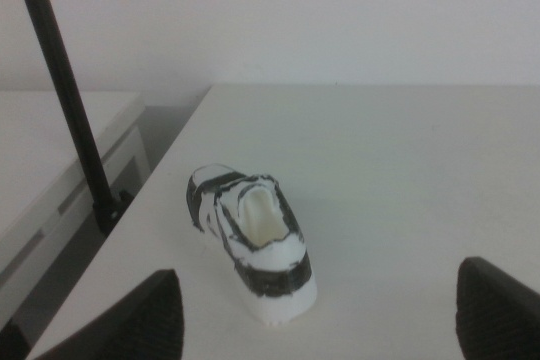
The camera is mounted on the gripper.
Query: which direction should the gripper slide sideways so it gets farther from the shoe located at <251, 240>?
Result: right
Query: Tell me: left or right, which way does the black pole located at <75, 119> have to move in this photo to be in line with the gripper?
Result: right
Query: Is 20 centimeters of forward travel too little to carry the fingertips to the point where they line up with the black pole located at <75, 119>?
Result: yes
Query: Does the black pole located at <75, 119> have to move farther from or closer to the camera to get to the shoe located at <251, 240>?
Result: closer
